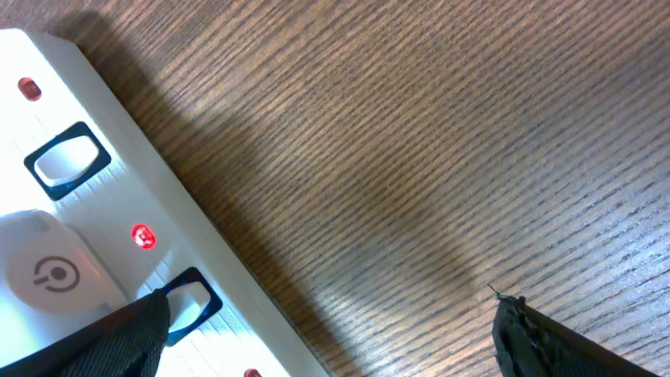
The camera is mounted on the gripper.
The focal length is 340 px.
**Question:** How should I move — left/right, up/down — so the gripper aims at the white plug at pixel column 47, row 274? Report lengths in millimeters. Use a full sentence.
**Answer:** To center the white plug at pixel column 47, row 274 on the tool axis, the gripper moves 64 millimetres left and 21 millimetres up.

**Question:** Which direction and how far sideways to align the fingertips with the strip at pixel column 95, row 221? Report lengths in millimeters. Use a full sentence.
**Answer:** Taken left-right from the claw, the strip at pixel column 95, row 221 is located 69 millimetres left.

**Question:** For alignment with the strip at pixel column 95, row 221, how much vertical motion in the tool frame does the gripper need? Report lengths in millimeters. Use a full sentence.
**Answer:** Looking through the wrist camera, the vertical separation between the gripper's forward line and the strip at pixel column 95, row 221 is 21 millimetres up.

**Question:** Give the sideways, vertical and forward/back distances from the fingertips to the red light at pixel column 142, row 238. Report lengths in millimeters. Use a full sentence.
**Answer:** The displacement from the fingertips to the red light at pixel column 142, row 238 in the end-effector frame is 56 millimetres left, 16 millimetres up and 12 millimetres forward.

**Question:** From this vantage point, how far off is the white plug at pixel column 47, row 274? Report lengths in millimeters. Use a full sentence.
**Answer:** Along the camera's viewing axis, the white plug at pixel column 47, row 274 is 76 millimetres out.

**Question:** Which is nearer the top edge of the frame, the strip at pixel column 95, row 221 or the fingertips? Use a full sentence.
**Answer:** The strip at pixel column 95, row 221 is nearer the top of the frame than the fingertips.

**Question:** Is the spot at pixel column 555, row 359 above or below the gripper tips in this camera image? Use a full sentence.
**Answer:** In the camera image, the spot at pixel column 555, row 359 is below the gripper tips.

